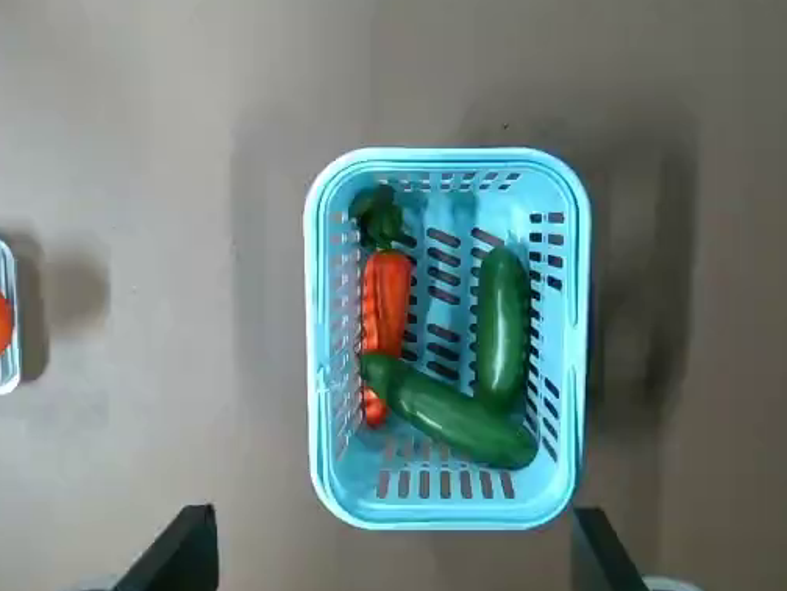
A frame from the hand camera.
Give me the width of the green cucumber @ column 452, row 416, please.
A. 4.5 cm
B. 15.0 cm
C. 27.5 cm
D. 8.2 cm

A

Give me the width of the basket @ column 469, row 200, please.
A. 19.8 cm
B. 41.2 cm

A

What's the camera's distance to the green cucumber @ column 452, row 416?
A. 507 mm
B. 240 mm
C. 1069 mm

A

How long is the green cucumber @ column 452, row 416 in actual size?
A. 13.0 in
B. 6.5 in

B

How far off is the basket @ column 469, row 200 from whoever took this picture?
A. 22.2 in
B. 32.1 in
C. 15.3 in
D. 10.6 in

A

